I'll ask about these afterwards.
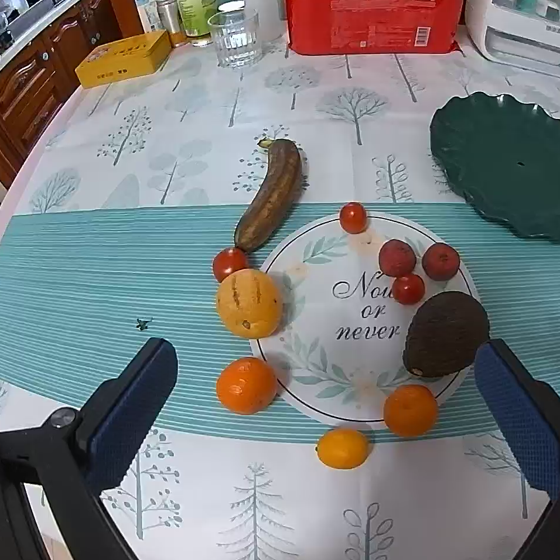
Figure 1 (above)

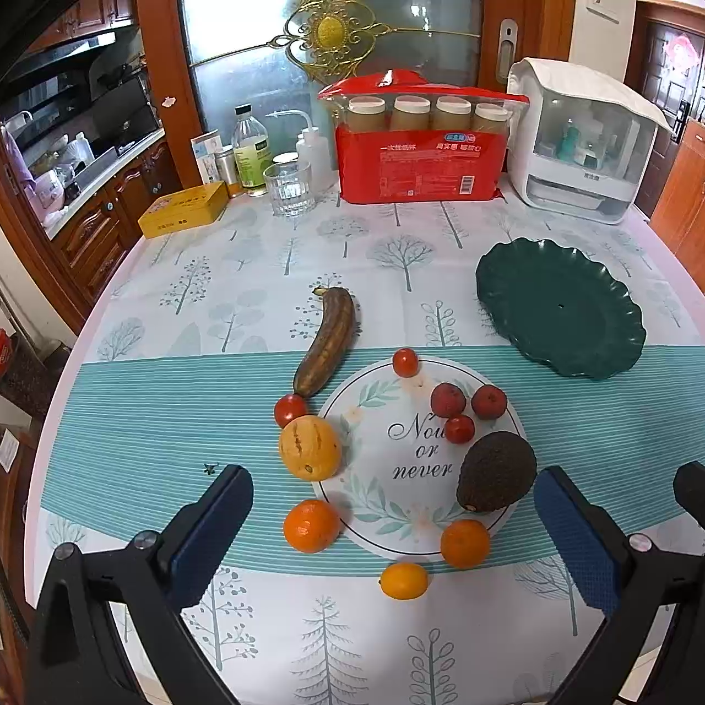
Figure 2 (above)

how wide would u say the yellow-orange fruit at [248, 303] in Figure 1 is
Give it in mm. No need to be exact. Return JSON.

{"value_mm": 51}

